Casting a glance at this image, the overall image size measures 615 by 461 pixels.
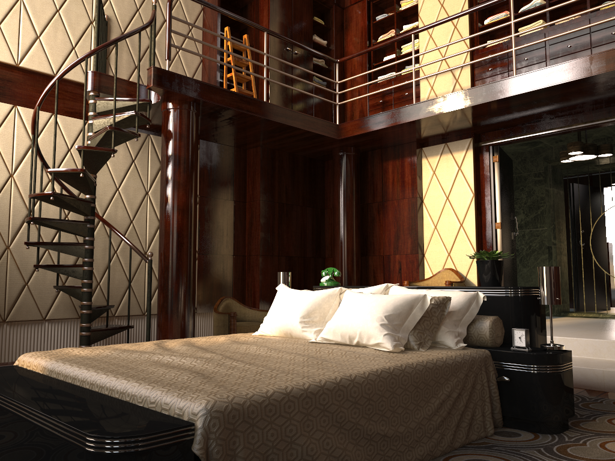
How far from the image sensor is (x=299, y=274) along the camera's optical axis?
6248 millimetres

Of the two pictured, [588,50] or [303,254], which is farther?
[303,254]

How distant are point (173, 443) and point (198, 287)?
14.0ft

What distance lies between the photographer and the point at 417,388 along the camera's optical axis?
2.03 metres

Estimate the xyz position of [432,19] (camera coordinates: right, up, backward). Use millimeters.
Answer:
(1369, 2307, -5822)

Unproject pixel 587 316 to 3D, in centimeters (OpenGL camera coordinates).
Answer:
(322, -98, -611)

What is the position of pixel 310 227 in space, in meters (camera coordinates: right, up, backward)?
(0.03, 0.03, -6.42)

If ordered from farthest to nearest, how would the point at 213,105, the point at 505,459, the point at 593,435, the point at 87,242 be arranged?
1. the point at 213,105
2. the point at 87,242
3. the point at 593,435
4. the point at 505,459

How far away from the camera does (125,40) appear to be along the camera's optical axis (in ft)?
16.9

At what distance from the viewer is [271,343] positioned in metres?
2.61

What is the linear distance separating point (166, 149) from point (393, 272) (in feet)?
9.16

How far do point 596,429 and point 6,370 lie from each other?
262 cm

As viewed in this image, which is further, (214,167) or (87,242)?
(214,167)

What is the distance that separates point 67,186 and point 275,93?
2429 mm

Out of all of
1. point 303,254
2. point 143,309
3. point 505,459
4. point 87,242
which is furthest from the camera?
point 303,254

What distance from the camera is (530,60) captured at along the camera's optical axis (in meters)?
5.09

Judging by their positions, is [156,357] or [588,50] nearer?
[156,357]

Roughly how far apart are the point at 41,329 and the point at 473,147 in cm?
435

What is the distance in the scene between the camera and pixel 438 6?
5781 mm

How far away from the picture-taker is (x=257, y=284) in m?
5.82

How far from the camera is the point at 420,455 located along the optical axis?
78.3 inches

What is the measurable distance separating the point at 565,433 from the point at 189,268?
2.96m

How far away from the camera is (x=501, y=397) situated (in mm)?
2500
